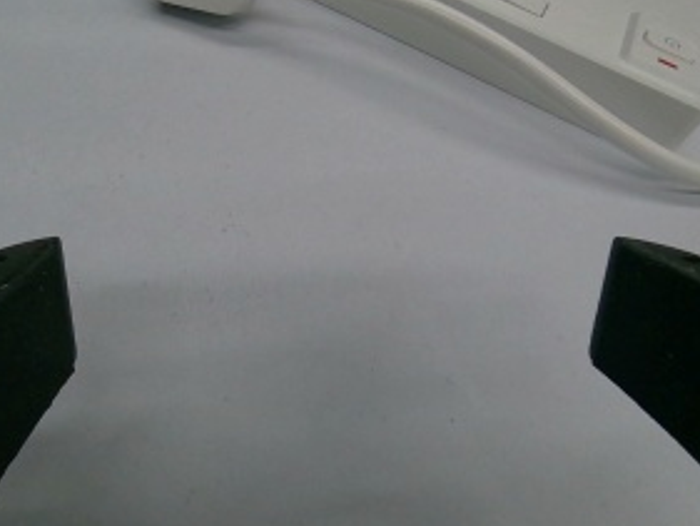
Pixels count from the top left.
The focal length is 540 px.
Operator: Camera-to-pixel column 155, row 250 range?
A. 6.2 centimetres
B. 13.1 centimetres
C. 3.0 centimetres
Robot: B
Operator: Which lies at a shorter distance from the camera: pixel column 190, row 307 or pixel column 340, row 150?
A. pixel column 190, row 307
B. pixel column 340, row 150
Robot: A
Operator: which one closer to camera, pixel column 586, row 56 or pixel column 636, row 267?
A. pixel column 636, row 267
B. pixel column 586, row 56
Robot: A
